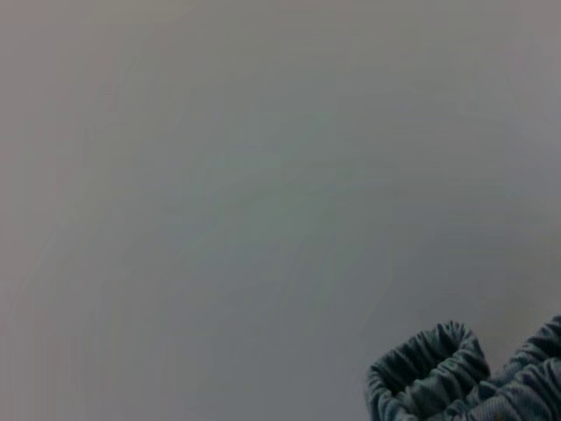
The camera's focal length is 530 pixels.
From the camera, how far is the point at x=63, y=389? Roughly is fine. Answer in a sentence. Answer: Its depth is about 31cm.
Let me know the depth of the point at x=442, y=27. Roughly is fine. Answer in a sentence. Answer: It's 28cm away.
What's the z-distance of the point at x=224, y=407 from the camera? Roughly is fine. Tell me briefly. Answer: About 32cm from the camera.
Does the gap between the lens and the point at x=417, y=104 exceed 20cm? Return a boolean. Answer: true
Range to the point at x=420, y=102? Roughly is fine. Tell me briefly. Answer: About 28cm from the camera.
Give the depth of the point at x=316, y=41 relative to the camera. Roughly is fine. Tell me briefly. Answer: Around 28cm.
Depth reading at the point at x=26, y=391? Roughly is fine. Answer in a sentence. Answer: It's about 31cm away.
